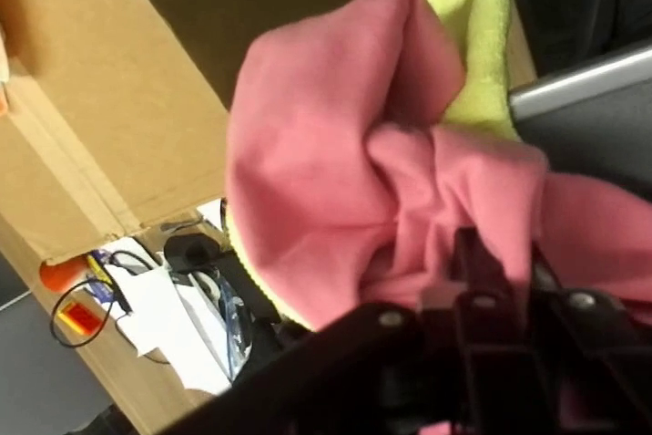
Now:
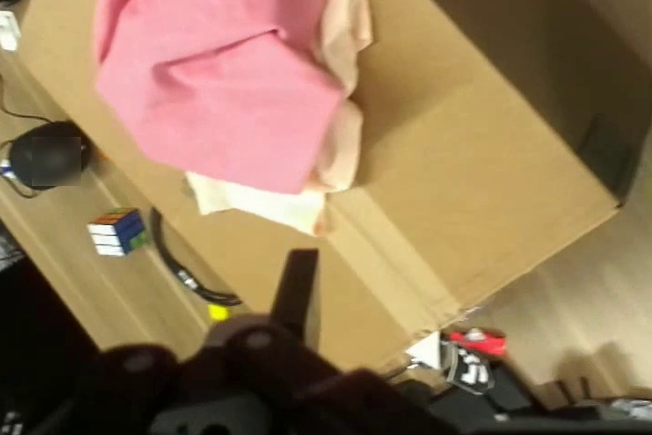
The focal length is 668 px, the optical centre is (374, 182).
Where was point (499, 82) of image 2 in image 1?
[146, 5]
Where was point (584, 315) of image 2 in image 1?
hidden
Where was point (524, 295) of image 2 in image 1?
hidden
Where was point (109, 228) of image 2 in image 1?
out of view
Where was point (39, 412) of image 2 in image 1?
out of view
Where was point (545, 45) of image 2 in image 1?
out of view
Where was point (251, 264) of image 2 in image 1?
out of view
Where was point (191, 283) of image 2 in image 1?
out of view
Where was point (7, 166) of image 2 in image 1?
out of view
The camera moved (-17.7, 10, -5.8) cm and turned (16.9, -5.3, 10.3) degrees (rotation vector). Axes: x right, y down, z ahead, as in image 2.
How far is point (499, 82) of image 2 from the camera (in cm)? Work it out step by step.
In image 1: (146, 5)
Lens distortion: small
With the camera's turn undone = (146, 5) rotated by (-16.9, 5.3, -10.3) degrees = (209, 243)
Disparity in x = 209 - 499 = -290 px
Pixels from centre = 209 - 374 = -165 px
Depth = (focal length * move right - pixels from centre * move ahead) / disparity = (668 * (-17.7) - (-165) * (-5.8)) / (-290) = (-11823.6 - 957) / (-290) = -12780.6 / (-290) = 44.1 cm
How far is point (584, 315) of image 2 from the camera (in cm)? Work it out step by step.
In image 1: hidden, so can't triangulate
Depth ≈ 79.9 cm
